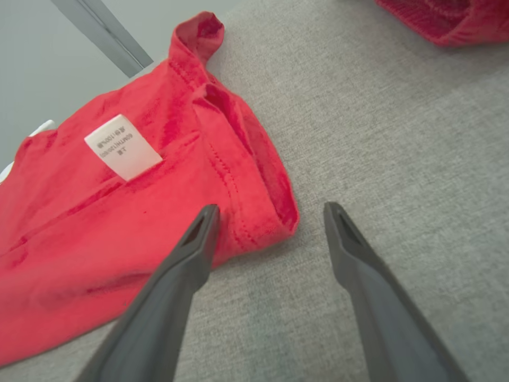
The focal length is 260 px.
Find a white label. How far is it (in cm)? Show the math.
Pixel: (116, 142)
Opposite edges: (102, 125), (143, 172)
Size in pixels = sqrt((143 - 102)^2 + (172 - 125)^2) = 62 px
Physical size: about 3.4 cm
Distance = focal length * physical size / size in pixels = 260 * 3.4 / 62 = 14.3 cm
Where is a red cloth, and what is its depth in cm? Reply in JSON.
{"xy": [67, 236], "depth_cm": 16.9}
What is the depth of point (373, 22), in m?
0.161
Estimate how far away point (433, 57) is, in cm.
12.8
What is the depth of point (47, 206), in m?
0.200
